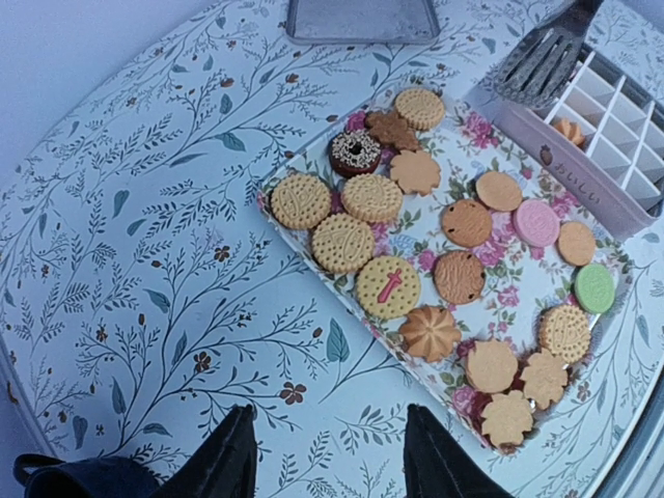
Q1. gripper pushed 20 centimeters where it points... still short of the floral tray near (529, 279)?
1. No
2. Yes
A1. 1

Q2. gripper pushed 5 centimeters where it points... still short of the dark mug near (111, 476)?
1. Yes
2. No
A2. 2

Q3. gripper pushed 8 centimeters where it points... still short of the brown cookie near (467, 223)?
1. No
2. Yes
A3. 2

Q4. For the brown cookie near (467, 223), what's the left/right correction for the gripper?
1. 11.1 centimeters right
2. 11.1 centimeters left
A4. 1

Q5. Sideways and up-down adjustment to point the claw at the dark mug near (111, 476)?
1. 15.4 centimeters left, 13.8 centimeters down
2. 15.4 centimeters left, 13.8 centimeters up
3. 15.4 centimeters right, 13.8 centimeters down
4. 15.4 centimeters right, 13.8 centimeters up
A5. 1

Q6. lateral delta fingertips to the floral tray near (529, 279)
1. 16.3 centimeters right
2. 16.3 centimeters left
A6. 1

